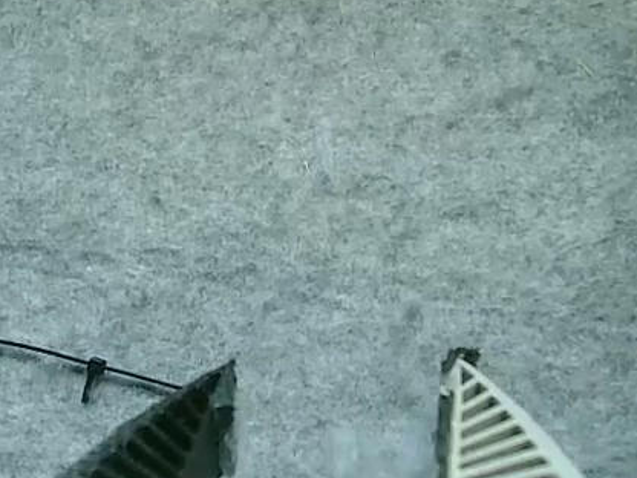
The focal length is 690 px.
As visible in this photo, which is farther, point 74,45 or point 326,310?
point 74,45

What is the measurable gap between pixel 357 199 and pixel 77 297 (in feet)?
0.315

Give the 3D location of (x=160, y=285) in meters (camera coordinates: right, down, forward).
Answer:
(-0.051, 0.015, 0.217)

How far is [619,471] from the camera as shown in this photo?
0.631 ft

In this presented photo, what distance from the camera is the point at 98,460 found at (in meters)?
0.097

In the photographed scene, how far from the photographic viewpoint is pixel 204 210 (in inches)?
8.93

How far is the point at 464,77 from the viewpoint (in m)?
0.242

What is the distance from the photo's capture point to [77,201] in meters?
0.230

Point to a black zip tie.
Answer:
(95, 368)

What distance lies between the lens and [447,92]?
0.239 metres

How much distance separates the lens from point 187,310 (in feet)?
0.701

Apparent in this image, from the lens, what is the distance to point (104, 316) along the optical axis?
0.703ft

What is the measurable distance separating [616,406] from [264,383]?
0.324 ft

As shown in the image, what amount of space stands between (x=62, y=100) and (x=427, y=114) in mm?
129

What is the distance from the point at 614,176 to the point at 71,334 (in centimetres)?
17.7

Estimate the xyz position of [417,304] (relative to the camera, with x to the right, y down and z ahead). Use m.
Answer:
(0.030, 0.020, 0.212)

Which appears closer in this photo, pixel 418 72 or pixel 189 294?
pixel 189 294
